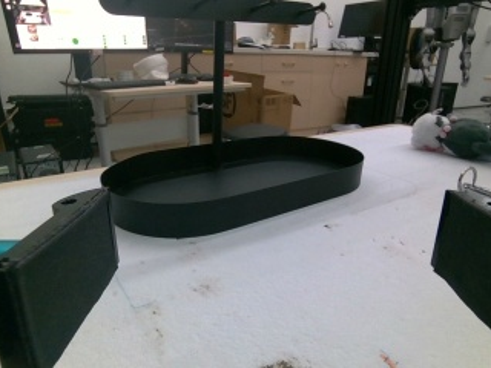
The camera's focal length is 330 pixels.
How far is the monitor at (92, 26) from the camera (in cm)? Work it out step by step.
Actual span ≈ 58.2 cm
Opposite edges: (6, 26), (144, 26)
Span in the image = 144 − 6 = 138 px
Depth = focal length × actual span / span in the image = 330 × 58.2 / 138 = 139.2 cm
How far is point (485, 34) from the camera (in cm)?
409.7
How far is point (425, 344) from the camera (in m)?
0.169
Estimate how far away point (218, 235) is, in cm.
27.0
